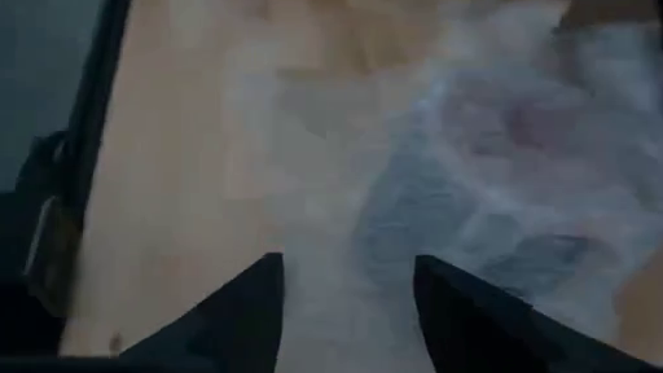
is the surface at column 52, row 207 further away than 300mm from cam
No
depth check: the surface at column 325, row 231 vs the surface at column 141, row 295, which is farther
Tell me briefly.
Probably the surface at column 325, row 231.
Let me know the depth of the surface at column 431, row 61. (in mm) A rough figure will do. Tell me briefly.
Approximately 412mm.
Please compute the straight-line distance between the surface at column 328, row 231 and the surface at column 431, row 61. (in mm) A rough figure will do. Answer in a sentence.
That's roughly 236mm.
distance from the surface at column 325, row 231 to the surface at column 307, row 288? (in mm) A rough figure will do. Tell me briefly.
Roughly 41mm in a straight line.
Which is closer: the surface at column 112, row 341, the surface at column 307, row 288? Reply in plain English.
The surface at column 112, row 341, by the look of it.
